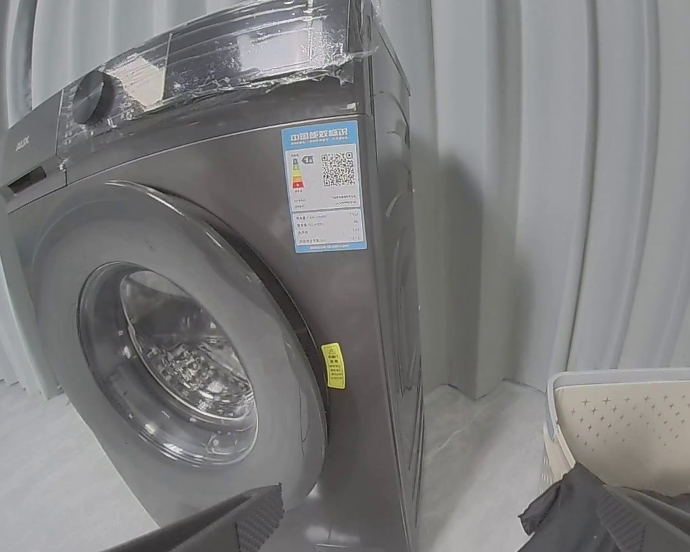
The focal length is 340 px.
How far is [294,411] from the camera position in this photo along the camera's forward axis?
33.5 cm

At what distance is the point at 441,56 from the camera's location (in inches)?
29.25

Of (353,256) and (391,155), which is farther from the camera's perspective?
(391,155)

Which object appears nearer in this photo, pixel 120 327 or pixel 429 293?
pixel 120 327

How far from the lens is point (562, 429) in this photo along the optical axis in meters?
0.474

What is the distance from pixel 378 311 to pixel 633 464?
626 millimetres

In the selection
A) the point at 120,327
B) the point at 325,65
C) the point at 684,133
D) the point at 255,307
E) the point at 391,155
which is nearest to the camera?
the point at 325,65

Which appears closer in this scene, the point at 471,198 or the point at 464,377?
the point at 471,198

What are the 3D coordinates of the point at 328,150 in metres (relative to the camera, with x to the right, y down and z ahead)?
(-0.016, -0.106, 0.288)

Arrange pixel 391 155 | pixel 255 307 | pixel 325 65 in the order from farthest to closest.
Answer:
pixel 391 155
pixel 255 307
pixel 325 65

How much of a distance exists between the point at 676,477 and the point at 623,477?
121 millimetres

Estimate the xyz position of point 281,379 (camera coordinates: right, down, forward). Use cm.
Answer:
(-6.3, 9.8, 32.7)

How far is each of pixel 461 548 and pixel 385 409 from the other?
43.7 centimetres

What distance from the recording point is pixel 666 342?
2.347ft

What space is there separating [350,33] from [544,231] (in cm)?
73.1

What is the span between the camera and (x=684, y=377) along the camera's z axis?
380 millimetres

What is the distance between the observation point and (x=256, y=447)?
393mm

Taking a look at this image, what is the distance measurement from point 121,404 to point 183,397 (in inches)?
4.04

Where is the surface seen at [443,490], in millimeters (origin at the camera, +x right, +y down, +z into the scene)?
(202, 482, 651)

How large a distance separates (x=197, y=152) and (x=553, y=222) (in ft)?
2.570

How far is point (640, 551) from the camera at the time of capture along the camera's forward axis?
0.050 meters

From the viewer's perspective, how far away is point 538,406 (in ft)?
2.766

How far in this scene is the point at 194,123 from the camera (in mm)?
308
